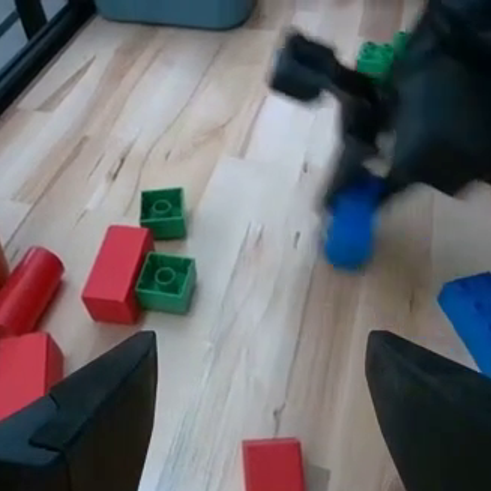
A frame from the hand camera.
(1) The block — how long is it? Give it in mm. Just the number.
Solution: 63
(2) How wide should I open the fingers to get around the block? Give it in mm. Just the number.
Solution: 31
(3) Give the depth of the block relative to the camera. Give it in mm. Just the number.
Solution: 319
